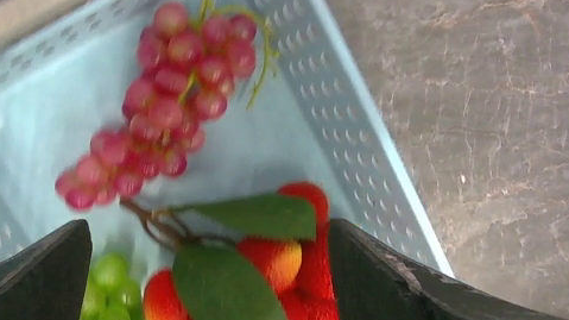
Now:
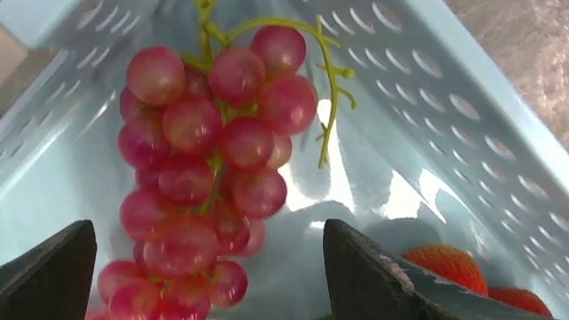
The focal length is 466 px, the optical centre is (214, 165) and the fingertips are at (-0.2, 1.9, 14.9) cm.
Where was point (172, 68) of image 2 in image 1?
[181, 18]
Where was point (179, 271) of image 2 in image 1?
[152, 136]
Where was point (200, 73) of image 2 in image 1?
[193, 29]
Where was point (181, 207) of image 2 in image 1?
[165, 95]
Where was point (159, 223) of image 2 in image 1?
[149, 101]
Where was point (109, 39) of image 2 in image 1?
out of view
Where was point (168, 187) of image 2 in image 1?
[160, 81]
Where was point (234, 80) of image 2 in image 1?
[215, 31]
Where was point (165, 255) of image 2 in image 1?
[146, 123]
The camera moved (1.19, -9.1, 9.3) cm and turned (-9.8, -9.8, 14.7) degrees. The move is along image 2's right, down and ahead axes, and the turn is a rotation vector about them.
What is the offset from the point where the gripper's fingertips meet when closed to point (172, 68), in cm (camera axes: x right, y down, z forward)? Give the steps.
Same point in image 1: (181, 18)
Lens distortion: small
With the camera's turn undone = (181, 18) rotated by (9.8, 9.8, -14.7) degrees = (211, -70)
Parallax in y = -70 - 68 = -138 px
Pixels from centre = -70 - 165 = -235 px
Depth = (focal length · move down - pixels from centre · move ahead) / parallax = (466 · (-9.1) - (-235) · 9.3) / (-138) = (-4240.6 - (-2185.5)) / (-138) = -2055.1 / (-138) = 14.9 cm
Right of the camera = (x - centre x) · depth / focal length = (172 - 214) · 14.9 / 466 = -1.3 cm
Down from the camera = (y - centre y) · depth / focal length = (68 - 165) · 14.9 / 466 = -3.1 cm
Offset = (right, down, depth) - fingertips = (-1.3, -3.1, 14.9) - (-0.2, 1.9, 14.9) = (-1.1, -5.0, 0.0) cm
Would closing now pinch that exact spot? no
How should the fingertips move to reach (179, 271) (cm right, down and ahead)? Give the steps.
Same point in image 1: (152, 136)
Lens distortion: small
With the camera's turn undone = (152, 136) rotated by (9.8, 9.8, -14.7) degrees = (215, 63)
Parallax in y = 63 - 271 = -208 px
Pixels from centre = 63 - 165 = -102 px
Depth = (focal length · move down - pixels from centre · move ahead) / parallax = (466 · (-9.1) - (-102) · 9.3) / (-208) = (-4240.6 - (-948.6)) / (-208) = -3292 / (-208) = 15.8 cm
Right of the camera = (x - centre x) · depth / focal length = (179 - 214) · 15.8 / 466 = -1.2 cm
Down from the camera = (y - centre y) · depth / focal length = (271 - 165) · 15.8 / 466 = 3.6 cm
Offset = (right, down, depth) - fingertips = (-1.2, 3.6, 15.8) - (-0.2, 1.9, 14.9) = (-1.0, 1.7, 0.9) cm
Would closing now pinch that exact spot? maybe
